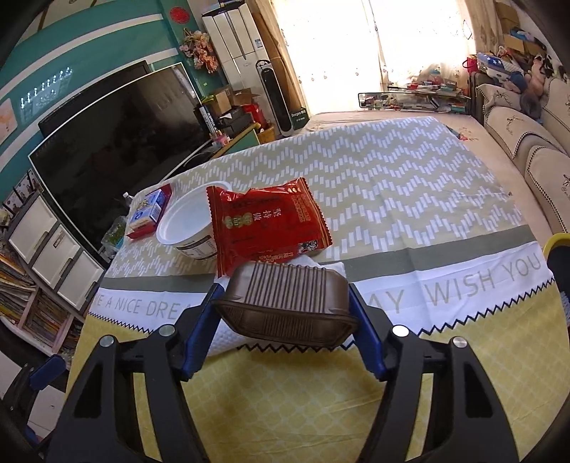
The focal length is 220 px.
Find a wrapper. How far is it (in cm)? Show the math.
Location: (267, 228)
Opposite edges: (213, 232), (323, 217)
Size in the image = √((323 − 213)² + (232 − 217)²) = 111 px
True size ≈ 9.8 cm
Distance from the camera = focal length × true size / size in the image = 220 × 9.8 / 111 = 19.4 cm
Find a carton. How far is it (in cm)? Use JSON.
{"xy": [148, 212], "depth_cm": 32.6}
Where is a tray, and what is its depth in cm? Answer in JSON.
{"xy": [285, 306], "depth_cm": 9.3}
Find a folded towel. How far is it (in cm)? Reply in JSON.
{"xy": [228, 338], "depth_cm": 15.3}
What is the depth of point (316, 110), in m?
2.457
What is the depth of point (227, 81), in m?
1.980
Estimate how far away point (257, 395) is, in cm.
12.3
